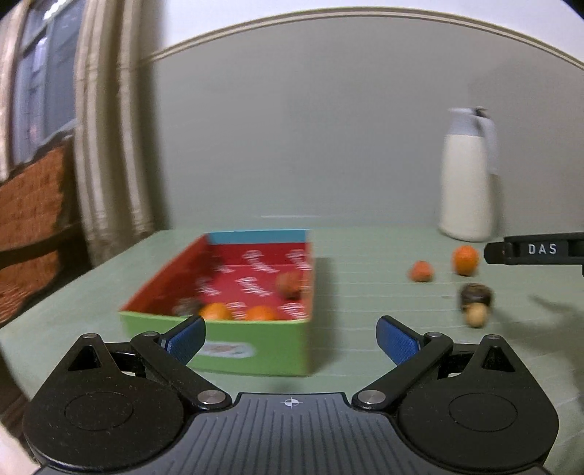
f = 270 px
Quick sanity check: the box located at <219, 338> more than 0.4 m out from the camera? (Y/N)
N.
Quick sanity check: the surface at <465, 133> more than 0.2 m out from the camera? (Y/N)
Y.
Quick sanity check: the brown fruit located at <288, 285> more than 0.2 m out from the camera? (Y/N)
Y.
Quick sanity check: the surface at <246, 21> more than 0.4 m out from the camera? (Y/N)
Y.
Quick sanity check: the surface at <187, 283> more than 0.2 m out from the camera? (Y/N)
Y.
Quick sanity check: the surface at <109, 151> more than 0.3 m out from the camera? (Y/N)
Y.
